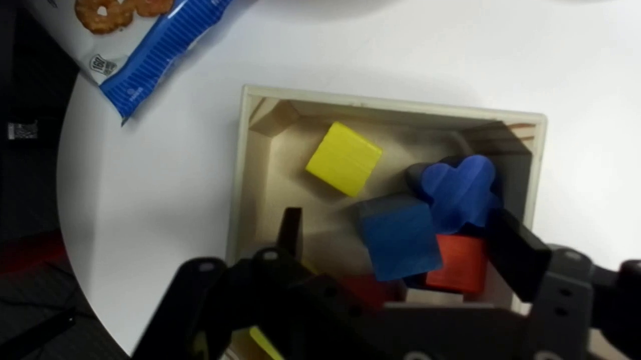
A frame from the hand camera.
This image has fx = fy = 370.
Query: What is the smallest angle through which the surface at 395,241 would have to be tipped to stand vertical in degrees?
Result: ~86 degrees
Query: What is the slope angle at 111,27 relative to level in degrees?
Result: ~9 degrees
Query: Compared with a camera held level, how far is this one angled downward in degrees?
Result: ~87 degrees
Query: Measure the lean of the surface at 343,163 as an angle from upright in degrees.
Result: ~88 degrees
